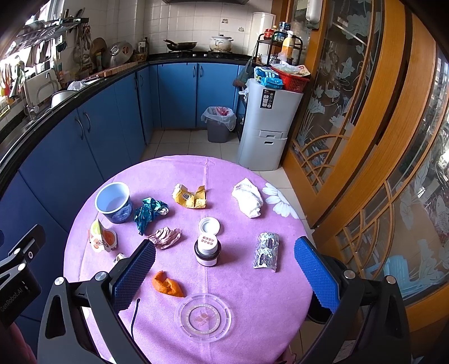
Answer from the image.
Q1. What's the straight distance from the blue foil wrapper seen at (149,213) over to the silver packet seen at (267,251)?
1: 155 mm
2: 237 mm
3: 67 mm
4: 102 mm
A1. 2: 237 mm

Q2. What's the spatial distance between the yellow wrapper seen at (189,196) and the pink crumpled paper seen at (165,237)?
1: 48 mm
2: 229 mm
3: 105 mm
A2. 3: 105 mm

Q3. Find the depth of the trash bin.
1: 1440 mm
2: 3680 mm
3: 2302 mm
4: 901 mm
A3. 1: 1440 mm

Q4. Any idea how wide the silver packet is?
1: 42 mm
2: 77 mm
A4. 1: 42 mm

